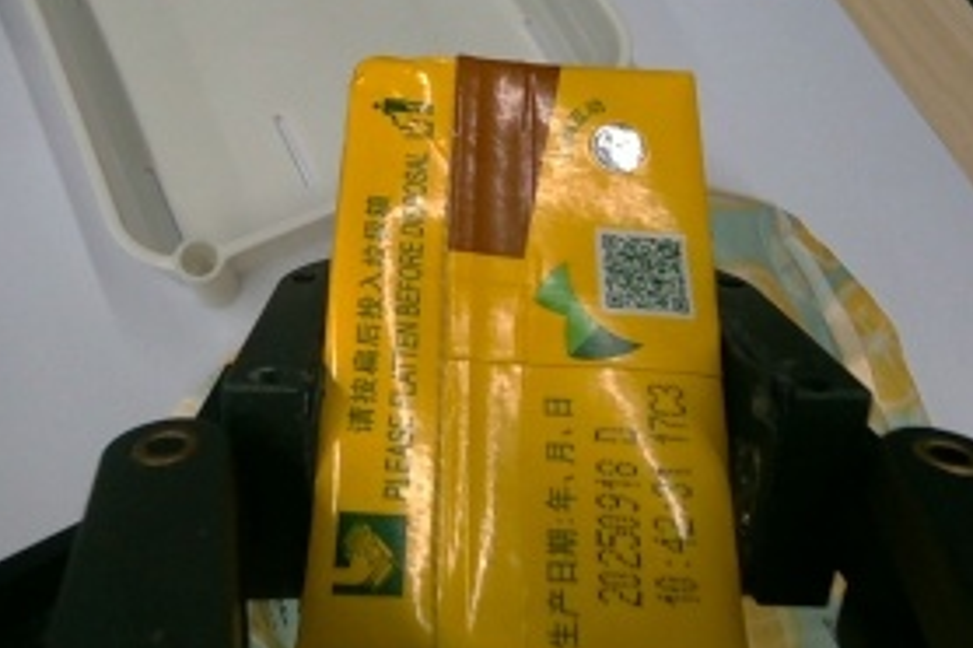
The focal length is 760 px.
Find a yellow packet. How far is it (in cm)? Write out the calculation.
Position in the image: (523, 530)
Edges: (327, 364), (719, 369)
Apparent span = √((719 - 327)² + (369 - 364)²) = 392 px
Actual span ≈ 4.1 cm
Distance = focal length × actual span / apparent span = 760 × 4.1 / 392 = 7.9 cm
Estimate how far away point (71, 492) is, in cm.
26.5
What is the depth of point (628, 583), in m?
0.07
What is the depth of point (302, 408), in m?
0.07
